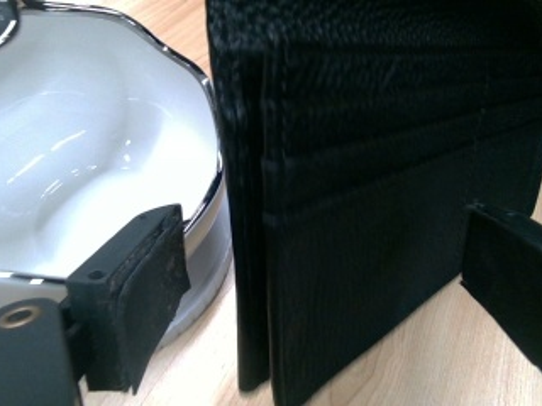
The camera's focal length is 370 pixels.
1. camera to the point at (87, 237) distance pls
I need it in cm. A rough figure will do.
20 cm.
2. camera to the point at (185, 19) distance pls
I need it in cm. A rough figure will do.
35 cm.
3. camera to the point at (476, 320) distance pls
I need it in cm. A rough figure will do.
21 cm.
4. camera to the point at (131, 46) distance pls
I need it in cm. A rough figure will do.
18 cm.
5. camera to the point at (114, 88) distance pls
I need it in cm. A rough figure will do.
20 cm.
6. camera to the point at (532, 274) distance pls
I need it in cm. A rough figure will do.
7 cm.
